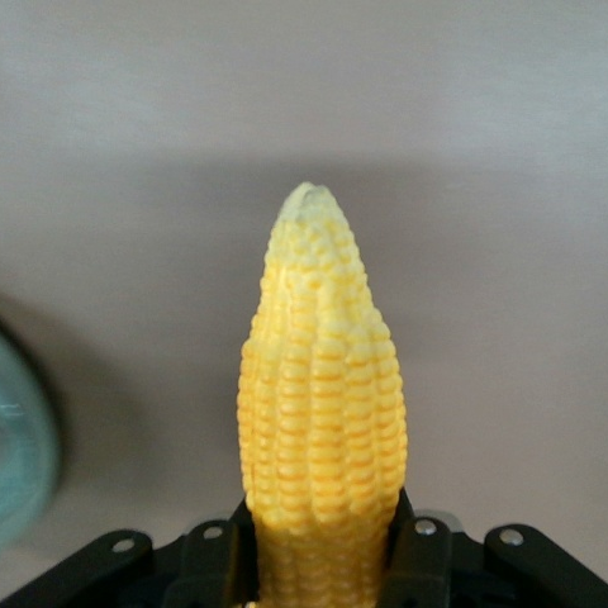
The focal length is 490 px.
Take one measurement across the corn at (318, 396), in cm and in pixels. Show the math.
Physical size ≈ 4.2 cm
Edge pixels: (237, 399), (401, 393)
Apparent size = √((401 − 237)² + (399 − 393)²) = 164 px
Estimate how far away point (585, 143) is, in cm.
26.8
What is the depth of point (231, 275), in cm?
33.3
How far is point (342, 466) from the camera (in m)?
0.115
